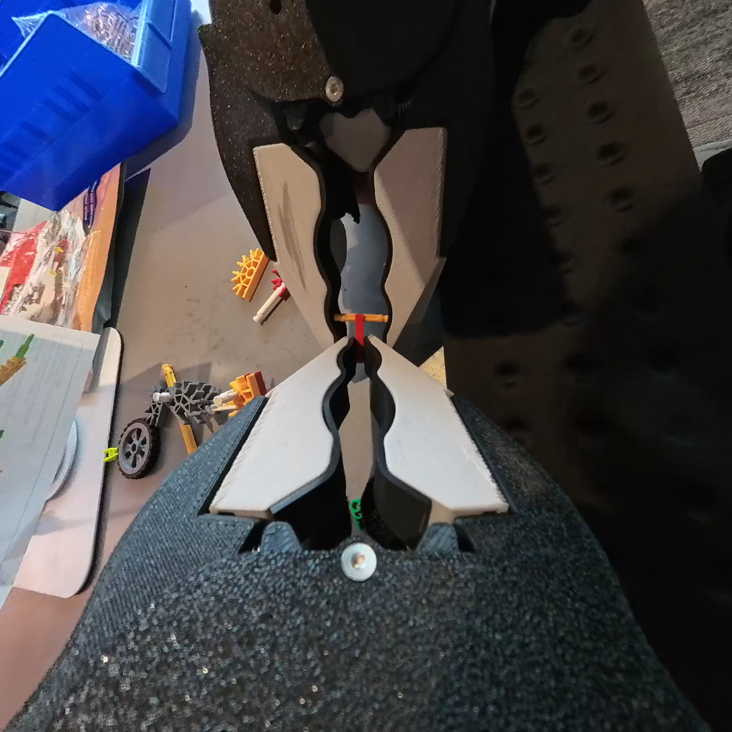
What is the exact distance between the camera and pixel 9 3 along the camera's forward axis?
0.362 metres

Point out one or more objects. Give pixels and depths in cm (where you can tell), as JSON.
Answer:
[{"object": "blue bin", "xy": [79, 99], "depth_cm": 29.1}, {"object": "small red connector", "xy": [359, 330]}, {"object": "yellow connector", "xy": [247, 275], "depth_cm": 22.3}, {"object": "dark padded seat", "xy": [594, 277], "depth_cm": 11.6}, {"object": "grey wheel", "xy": [137, 450], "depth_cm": 23.7}]

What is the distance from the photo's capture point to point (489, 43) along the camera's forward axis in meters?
0.087

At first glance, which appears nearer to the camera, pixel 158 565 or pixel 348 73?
pixel 158 565

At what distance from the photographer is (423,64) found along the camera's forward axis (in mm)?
88

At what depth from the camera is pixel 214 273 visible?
9.83 inches

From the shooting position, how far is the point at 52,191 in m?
0.395

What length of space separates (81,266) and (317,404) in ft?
1.259

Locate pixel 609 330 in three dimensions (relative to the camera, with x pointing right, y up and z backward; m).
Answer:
(0.087, 0.013, -0.111)

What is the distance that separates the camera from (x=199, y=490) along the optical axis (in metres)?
0.067

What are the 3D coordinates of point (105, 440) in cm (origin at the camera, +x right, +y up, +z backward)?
(-22.1, -6.4, -26.1)

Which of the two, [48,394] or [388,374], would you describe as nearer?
[388,374]

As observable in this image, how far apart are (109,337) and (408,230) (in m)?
0.317

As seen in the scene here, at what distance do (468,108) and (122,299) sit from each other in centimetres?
34.4

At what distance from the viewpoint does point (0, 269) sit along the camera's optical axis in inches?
17.83

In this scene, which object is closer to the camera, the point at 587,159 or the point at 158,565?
the point at 158,565

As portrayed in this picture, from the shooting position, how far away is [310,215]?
11.9 cm
